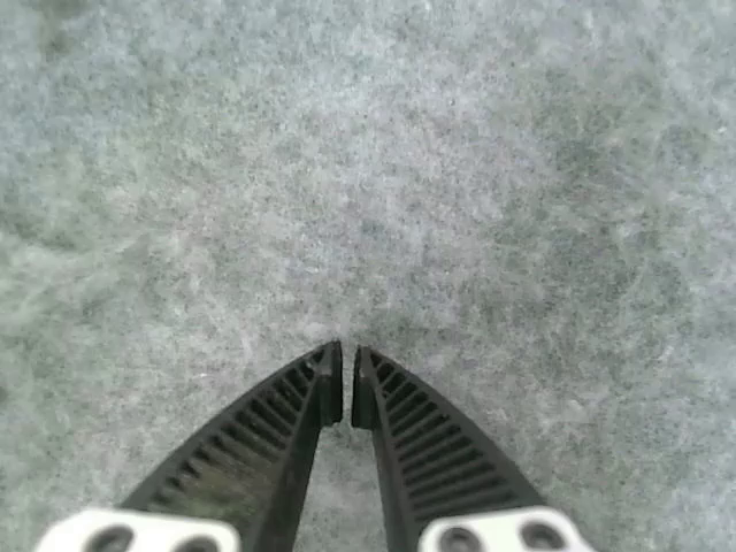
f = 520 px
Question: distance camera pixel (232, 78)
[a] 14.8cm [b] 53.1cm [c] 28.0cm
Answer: [a] 14.8cm

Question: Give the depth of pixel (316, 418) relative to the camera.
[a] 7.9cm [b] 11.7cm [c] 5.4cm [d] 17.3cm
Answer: [b] 11.7cm

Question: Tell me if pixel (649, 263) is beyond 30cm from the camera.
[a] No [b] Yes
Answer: [a] No

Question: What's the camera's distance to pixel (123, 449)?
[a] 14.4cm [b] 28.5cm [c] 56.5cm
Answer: [a] 14.4cm

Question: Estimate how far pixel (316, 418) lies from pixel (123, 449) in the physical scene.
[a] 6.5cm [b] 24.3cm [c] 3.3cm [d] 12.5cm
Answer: [a] 6.5cm

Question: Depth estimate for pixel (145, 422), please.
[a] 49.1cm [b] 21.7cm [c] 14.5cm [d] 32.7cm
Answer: [c] 14.5cm

